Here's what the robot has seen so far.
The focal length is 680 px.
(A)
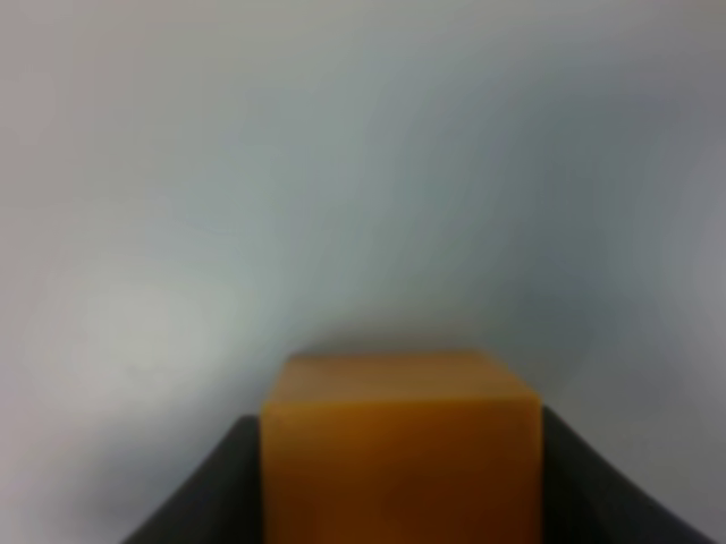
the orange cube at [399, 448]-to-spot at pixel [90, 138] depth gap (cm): 2.9
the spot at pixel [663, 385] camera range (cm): 13.6
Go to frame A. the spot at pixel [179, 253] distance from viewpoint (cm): 13.1
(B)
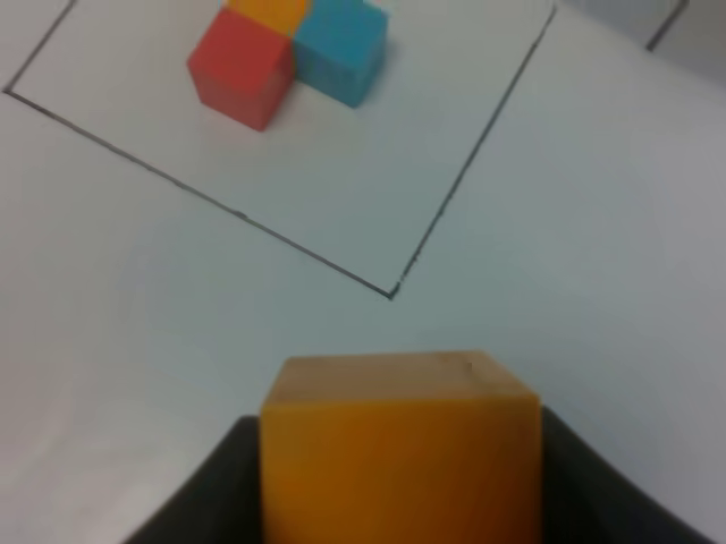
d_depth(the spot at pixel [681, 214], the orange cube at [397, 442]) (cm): 29.7
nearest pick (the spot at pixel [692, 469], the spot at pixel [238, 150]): spot at pixel [692, 469]
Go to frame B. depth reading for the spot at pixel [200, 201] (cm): 38.4
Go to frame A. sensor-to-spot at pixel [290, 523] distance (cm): 10.1
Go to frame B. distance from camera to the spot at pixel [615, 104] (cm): 41.6
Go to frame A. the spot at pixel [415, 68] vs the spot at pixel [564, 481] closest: spot at pixel [564, 481]
